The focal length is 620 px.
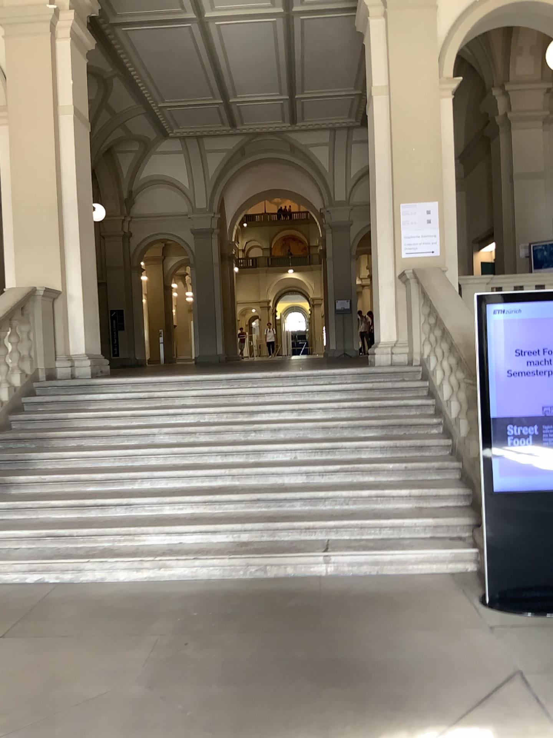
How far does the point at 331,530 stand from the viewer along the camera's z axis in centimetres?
438

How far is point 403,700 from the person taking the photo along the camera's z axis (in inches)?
105

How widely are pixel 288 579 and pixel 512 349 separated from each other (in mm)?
2054

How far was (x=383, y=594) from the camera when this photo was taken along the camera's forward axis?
3.81 meters

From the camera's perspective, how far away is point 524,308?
3.56m

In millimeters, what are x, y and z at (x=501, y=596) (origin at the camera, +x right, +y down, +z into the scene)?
(1287, 1343, 3510)

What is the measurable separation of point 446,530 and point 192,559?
5.96ft

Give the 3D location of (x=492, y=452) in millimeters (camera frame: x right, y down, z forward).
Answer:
(1298, 547, 3680)

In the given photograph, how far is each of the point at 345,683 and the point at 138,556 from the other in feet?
6.65

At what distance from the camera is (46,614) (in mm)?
3715

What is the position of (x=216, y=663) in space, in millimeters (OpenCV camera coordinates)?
(-292, 1487, 3033)

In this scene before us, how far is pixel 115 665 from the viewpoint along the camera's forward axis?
120 inches

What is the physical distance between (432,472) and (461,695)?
94.7 inches

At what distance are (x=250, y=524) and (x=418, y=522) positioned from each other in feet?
3.97

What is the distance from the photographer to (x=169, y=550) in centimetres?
439

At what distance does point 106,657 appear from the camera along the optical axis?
10.3 ft

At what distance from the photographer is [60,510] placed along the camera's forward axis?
4.65 m
